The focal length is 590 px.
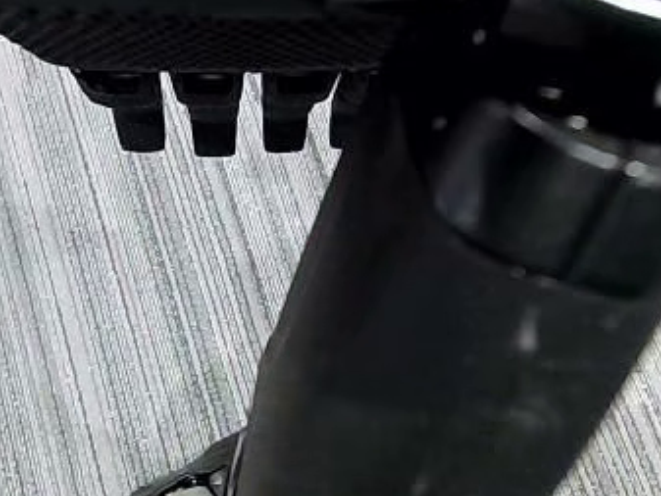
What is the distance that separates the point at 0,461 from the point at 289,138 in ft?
1.757

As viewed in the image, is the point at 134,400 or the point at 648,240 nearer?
the point at 648,240

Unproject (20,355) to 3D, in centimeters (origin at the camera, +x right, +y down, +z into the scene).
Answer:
(-30.4, 10.7, 56.0)

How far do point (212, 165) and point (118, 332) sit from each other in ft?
0.643

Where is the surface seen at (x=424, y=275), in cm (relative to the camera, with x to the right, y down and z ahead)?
(0.9, 0.2, 5.6)

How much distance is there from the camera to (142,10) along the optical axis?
60 mm

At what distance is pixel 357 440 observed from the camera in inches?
2.56

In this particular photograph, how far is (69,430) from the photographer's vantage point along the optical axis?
0.556 m

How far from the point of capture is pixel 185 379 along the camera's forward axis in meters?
0.577

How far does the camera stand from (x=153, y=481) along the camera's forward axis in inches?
22.04

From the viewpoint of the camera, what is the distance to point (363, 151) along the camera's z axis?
0.201 ft

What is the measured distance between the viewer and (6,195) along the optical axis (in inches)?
22.94

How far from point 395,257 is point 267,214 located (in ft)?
1.847

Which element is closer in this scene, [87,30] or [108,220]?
[87,30]

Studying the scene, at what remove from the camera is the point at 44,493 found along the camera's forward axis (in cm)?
54.4

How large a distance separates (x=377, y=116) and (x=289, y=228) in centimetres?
55.6

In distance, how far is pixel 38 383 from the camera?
558mm

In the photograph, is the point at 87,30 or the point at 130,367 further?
the point at 130,367

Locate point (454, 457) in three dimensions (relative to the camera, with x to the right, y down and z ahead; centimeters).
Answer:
(1.2, 2.1, 6.3)

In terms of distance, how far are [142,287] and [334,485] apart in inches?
21.70

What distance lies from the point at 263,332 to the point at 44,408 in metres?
0.225
